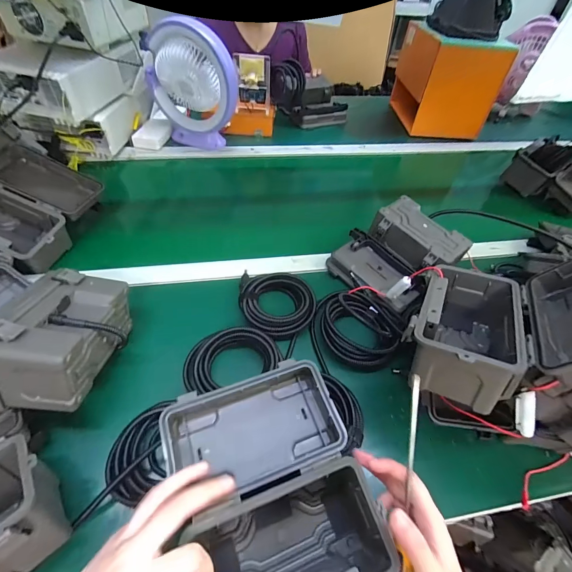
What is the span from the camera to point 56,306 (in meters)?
0.39

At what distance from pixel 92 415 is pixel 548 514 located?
3.155ft

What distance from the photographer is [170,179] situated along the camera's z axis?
1008mm

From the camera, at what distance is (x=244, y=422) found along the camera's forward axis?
36.1 cm

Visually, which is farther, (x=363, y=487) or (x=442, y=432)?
(x=442, y=432)

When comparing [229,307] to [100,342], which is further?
[229,307]

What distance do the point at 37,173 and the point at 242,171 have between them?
2.038ft

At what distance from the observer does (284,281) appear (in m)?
0.55

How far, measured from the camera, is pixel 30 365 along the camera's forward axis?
33.0cm

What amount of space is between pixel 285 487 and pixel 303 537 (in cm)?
9.2

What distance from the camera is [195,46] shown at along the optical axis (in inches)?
29.61

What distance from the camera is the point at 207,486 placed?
0.28 m

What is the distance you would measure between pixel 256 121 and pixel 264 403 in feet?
2.71

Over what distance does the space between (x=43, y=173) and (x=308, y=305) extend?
1.904 feet

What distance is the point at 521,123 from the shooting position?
4.136 ft

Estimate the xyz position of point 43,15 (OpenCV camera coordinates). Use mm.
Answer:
(-505, -564, 669)

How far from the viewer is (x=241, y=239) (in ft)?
4.02

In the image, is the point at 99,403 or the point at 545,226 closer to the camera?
the point at 99,403

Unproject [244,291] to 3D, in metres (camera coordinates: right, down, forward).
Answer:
(-0.069, 0.009, 0.537)

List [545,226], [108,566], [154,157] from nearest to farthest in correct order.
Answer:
[108,566], [545,226], [154,157]

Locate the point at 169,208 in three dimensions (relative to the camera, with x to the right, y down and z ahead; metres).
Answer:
(-0.383, -0.256, 1.058)

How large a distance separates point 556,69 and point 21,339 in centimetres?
73.9

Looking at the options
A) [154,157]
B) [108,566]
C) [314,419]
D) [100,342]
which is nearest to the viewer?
[108,566]
